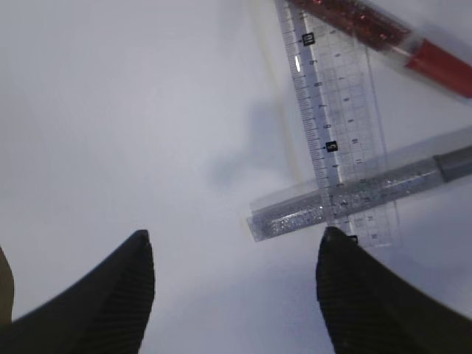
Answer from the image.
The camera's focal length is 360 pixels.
left or right from the gripper to the red glue pen at (376, 29):
Right.
in-plane offset from the tool axis to the ruler at (330, 64):
Right: 0.04 meters; up: 0.05 meters.
distance, fingertips to the silver glitter glue pen at (293, 214):
0.07 meters.
the red glue pen at (376, 29) distance along gripper axis:
0.06 meters.
depth to the ruler at (330, 64):
0.16 meters.
